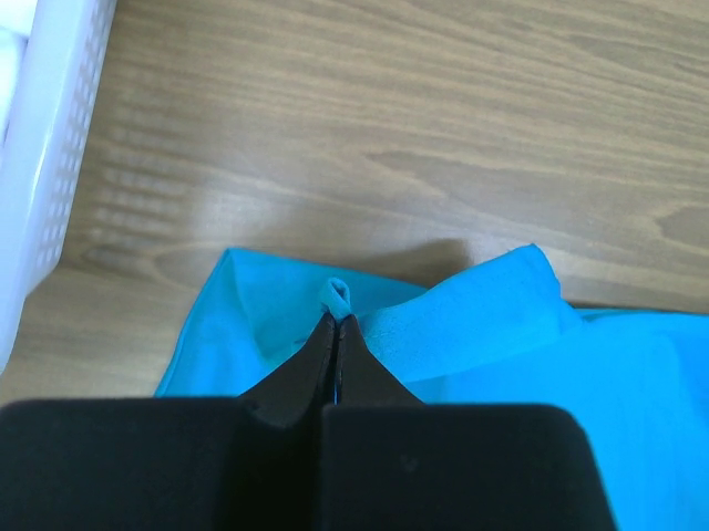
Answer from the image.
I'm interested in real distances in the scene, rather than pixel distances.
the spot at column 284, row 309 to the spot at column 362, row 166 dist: 9 cm
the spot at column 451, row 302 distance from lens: 19 cm
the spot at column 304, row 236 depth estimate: 24 cm
